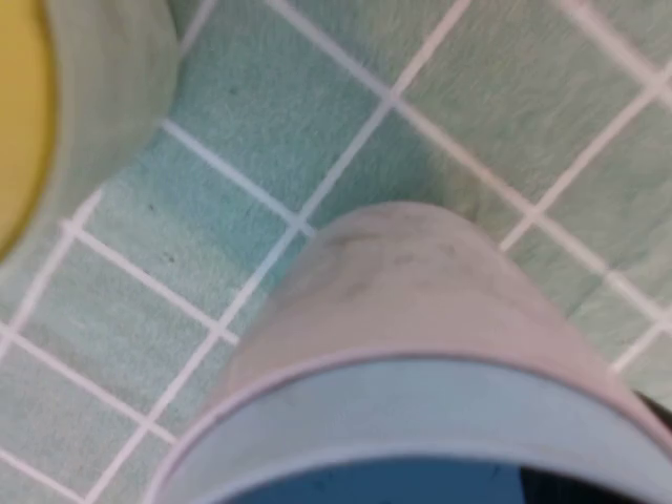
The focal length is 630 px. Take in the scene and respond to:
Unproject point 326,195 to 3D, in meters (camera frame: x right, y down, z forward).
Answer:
(0.000, -0.017, 0.163)

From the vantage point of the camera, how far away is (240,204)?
0.165 metres

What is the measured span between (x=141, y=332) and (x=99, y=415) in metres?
0.031

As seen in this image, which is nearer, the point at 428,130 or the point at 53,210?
the point at 53,210

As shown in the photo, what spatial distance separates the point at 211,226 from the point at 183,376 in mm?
47

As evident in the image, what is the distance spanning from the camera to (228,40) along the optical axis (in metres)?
0.151

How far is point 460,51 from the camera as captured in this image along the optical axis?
149 mm

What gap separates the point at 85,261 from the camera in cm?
17.3

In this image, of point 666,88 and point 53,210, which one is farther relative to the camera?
point 666,88

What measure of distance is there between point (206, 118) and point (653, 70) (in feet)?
0.349

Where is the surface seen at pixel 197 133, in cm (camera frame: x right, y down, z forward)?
(-3.3, -3.2, 15.9)

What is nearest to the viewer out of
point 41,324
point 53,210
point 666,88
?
point 53,210

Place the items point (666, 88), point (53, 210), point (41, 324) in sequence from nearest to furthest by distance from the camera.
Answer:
1. point (53, 210)
2. point (666, 88)
3. point (41, 324)

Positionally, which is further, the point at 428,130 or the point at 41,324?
the point at 41,324

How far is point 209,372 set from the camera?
18.3 cm

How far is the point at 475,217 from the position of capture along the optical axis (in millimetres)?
163

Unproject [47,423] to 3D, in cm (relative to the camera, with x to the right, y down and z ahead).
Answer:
(-8.4, 4.9, 19.2)

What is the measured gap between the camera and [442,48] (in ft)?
0.487

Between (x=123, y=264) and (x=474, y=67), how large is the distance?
0.340 ft

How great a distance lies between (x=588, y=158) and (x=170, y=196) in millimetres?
106

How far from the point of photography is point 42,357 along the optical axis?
0.184 meters

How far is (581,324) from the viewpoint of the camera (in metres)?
0.172

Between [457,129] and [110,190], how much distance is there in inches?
3.53
